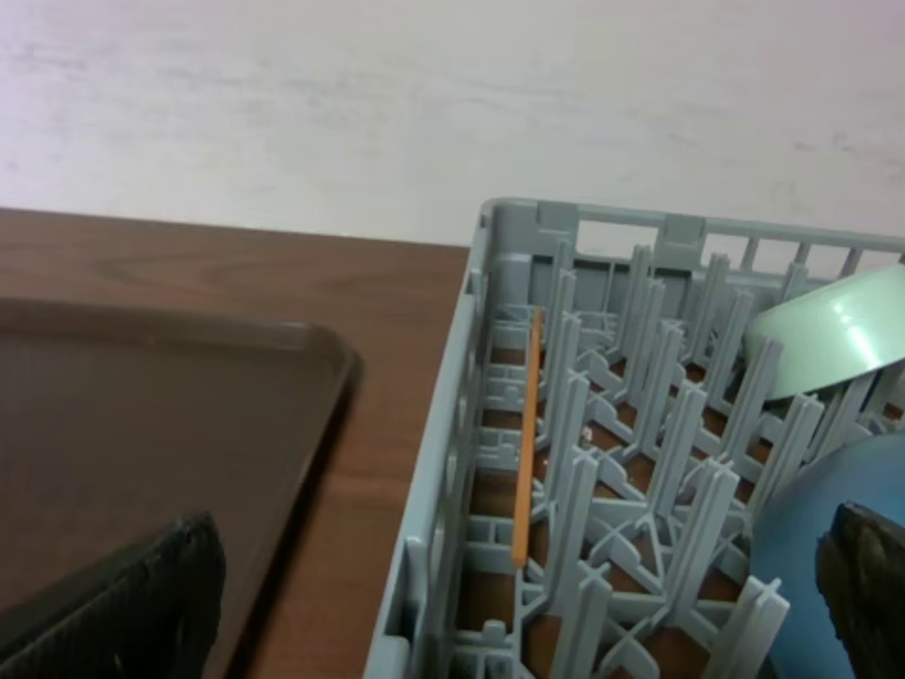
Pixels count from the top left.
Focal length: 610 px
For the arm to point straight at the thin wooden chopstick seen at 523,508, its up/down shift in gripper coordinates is 0.13 meters down.
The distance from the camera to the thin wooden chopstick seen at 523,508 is 0.29 meters.
